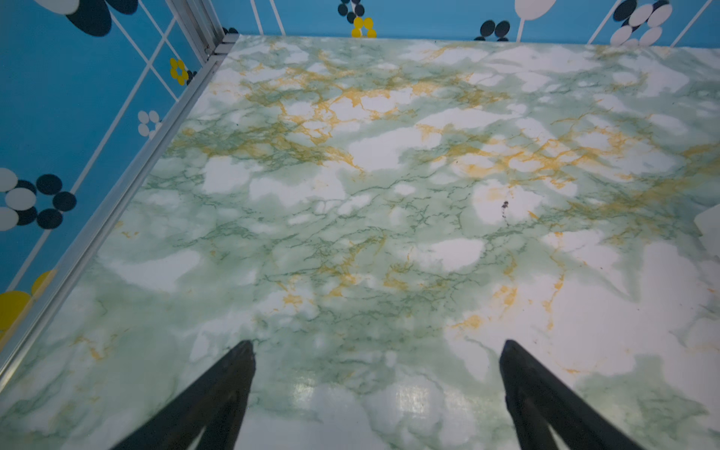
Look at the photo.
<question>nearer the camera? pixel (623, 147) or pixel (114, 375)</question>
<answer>pixel (114, 375)</answer>
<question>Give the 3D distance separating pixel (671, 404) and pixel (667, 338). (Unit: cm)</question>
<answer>3.6</answer>
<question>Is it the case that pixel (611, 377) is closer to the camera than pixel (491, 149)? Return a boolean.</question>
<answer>true</answer>
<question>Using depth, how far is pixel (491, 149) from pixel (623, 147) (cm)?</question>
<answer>12.6</answer>
